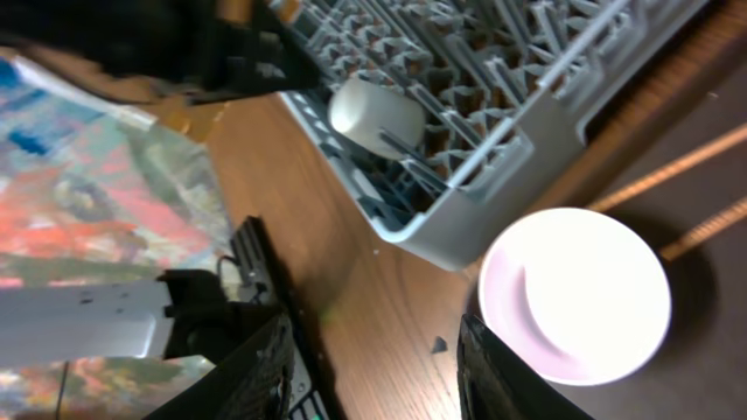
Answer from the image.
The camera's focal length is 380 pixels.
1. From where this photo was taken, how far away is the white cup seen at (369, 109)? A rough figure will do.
about 369 mm
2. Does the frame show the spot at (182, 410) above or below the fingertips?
below
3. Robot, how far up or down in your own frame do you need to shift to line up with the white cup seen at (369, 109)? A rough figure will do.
up by 6 mm
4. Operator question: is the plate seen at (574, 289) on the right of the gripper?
yes
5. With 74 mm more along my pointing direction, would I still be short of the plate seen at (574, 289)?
yes
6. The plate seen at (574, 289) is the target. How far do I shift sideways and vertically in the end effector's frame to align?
right by 157 mm / down by 107 mm
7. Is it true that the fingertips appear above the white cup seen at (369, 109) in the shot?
no
